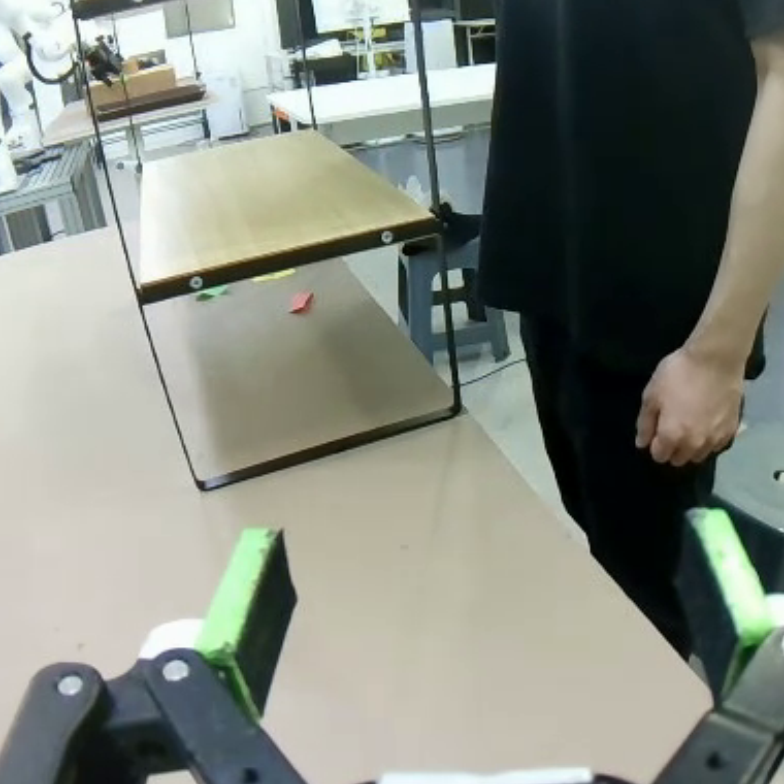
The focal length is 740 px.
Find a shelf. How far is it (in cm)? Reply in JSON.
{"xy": [260, 201], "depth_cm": 58.9}
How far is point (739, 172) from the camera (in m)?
0.51
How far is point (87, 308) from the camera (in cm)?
83.9
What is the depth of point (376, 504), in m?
0.49
